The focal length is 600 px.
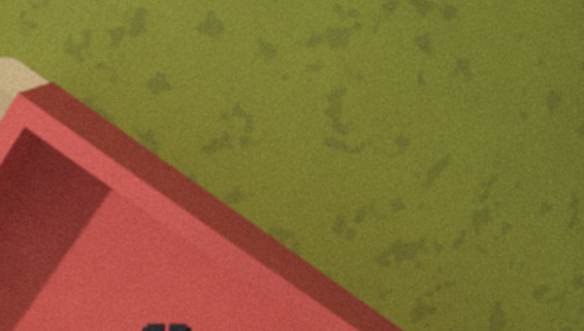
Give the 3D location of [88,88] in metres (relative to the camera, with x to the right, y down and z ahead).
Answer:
(-0.062, -0.024, 0.177)

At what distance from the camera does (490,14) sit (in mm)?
193

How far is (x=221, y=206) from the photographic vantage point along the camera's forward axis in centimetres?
18.4

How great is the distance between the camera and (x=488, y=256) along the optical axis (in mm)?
211

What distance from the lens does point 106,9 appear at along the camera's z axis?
173 millimetres

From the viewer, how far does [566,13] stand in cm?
19.7

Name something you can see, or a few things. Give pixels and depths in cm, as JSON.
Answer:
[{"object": "tray", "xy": [125, 271], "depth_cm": 18.7}]

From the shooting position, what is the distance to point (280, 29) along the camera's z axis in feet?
0.600

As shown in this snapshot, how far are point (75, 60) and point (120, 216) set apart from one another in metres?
0.051

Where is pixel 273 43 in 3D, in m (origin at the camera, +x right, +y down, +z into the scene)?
(-0.005, -0.038, 0.183)

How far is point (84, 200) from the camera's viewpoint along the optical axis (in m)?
0.180

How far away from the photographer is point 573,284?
8.70 inches
